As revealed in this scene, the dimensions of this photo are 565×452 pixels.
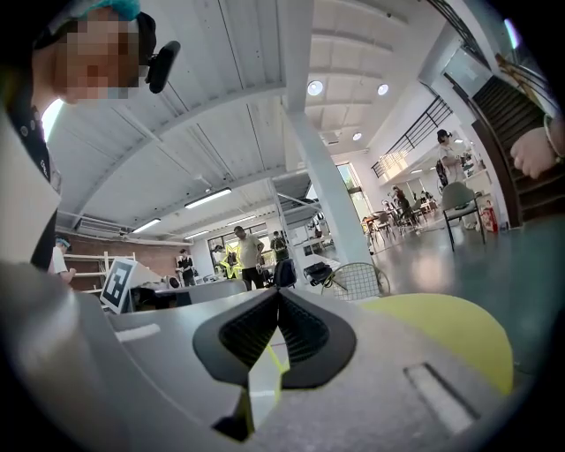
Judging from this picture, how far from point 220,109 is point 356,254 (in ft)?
6.738

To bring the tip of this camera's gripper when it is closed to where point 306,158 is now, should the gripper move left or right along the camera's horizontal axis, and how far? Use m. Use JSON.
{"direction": "right", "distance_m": 0.289}

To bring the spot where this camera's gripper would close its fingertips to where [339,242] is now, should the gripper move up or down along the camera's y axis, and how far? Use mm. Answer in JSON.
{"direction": "down", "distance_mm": 128}

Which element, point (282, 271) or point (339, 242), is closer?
point (339, 242)

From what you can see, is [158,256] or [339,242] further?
[158,256]

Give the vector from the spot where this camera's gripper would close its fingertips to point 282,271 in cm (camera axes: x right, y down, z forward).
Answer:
(4.8, 76.7, 205.9)

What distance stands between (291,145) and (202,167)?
1678 millimetres

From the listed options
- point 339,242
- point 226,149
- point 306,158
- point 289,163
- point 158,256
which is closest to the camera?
point 339,242

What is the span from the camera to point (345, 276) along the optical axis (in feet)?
3.696

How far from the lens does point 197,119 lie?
3.747 ft

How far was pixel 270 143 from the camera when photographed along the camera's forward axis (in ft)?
7.141

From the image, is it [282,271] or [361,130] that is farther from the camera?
[361,130]

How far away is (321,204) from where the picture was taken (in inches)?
53.09

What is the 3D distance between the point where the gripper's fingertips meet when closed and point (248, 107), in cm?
205.8

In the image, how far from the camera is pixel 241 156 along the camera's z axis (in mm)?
2292

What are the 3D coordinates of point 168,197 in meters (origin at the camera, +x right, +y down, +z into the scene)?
(-2.646, -0.601, 2.572)

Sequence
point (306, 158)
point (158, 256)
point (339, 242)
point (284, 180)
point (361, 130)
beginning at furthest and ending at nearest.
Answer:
point (361, 130) → point (158, 256) → point (284, 180) → point (306, 158) → point (339, 242)

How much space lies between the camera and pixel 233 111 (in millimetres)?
1383

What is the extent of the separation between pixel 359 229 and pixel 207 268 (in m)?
4.794

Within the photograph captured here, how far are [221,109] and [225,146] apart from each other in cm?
80.7

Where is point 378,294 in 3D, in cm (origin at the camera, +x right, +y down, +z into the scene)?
(90.7, 66.5, 98.7)

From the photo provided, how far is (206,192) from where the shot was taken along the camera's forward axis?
2965mm

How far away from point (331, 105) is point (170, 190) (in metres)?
6.601

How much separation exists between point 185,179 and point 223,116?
155.5 centimetres

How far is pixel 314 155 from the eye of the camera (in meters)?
1.280

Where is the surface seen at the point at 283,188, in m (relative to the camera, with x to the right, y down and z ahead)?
(0.047, -0.487, 1.852)

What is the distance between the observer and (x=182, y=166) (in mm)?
1942
